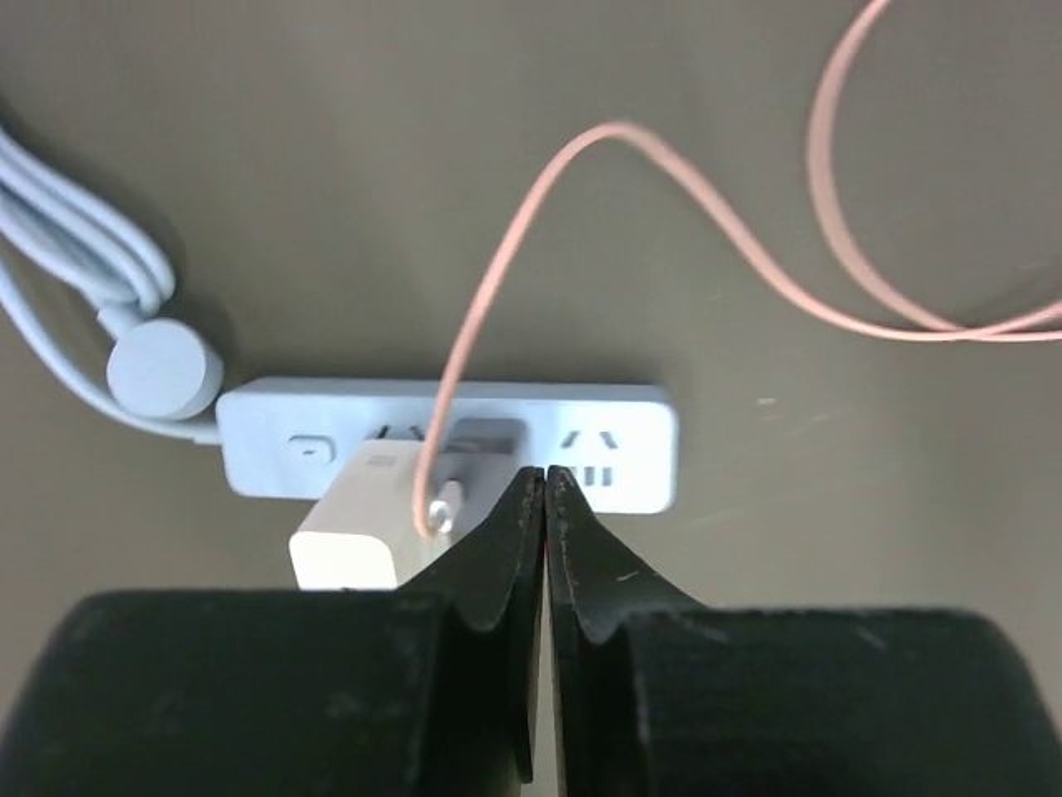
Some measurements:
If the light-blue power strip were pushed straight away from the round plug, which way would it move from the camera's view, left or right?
right
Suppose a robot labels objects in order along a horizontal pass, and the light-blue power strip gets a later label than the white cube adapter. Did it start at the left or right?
left
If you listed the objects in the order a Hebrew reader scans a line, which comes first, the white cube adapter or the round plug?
the white cube adapter
